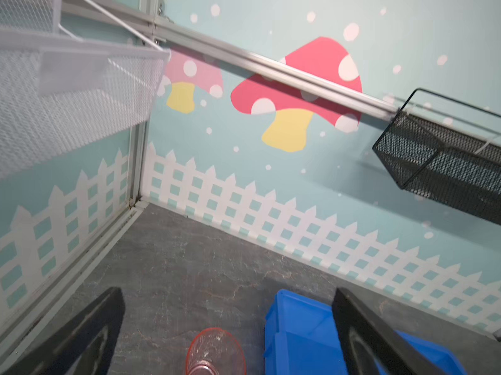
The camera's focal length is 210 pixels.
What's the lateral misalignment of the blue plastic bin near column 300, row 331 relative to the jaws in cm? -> Right: 15 centimeters.
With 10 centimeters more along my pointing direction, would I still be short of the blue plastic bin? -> Yes.
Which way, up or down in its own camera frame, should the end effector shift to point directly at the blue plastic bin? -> Down.
